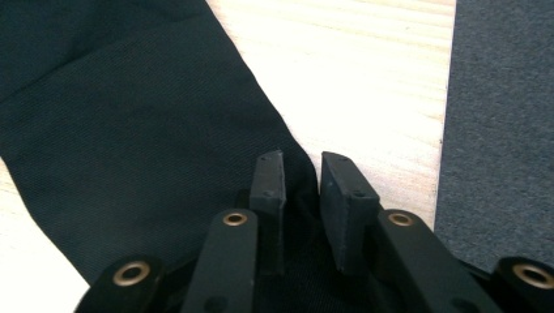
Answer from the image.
The camera is separated from the spot at (242, 153) by 118 mm.
The camera sees the spot at (145, 236) at a depth of 108 mm.
Comparing how far the spot at (149, 239) and the spot at (235, 90) are from the camera, the nearer is the spot at (149, 239).
The camera sees the spot at (544, 95) at a depth of 844 mm.
The distance separating the spot at (242, 153) and the spot at (145, 236) is roughly 49 mm.
Comparing how far the spot at (48, 73) and the spot at (545, 167) are from the camera, the nearer is the spot at (48, 73).
Going straight from the spot at (48, 73) to the spot at (545, 167) covers 1055 mm.
